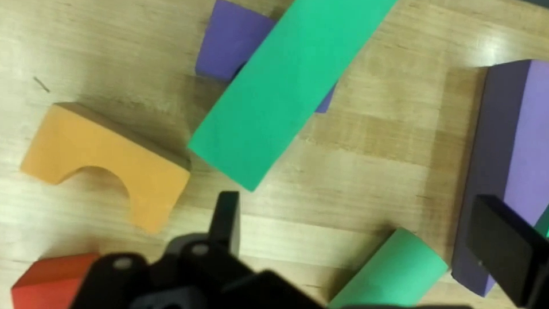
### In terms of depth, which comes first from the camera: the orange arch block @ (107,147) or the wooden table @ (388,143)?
the orange arch block

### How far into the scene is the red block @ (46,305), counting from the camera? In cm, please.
about 21.5cm

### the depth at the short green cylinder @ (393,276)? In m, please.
about 0.255m

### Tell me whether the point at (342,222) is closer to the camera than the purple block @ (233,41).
no

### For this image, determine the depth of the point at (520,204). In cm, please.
about 25.9cm

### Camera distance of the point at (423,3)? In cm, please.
about 27.4cm

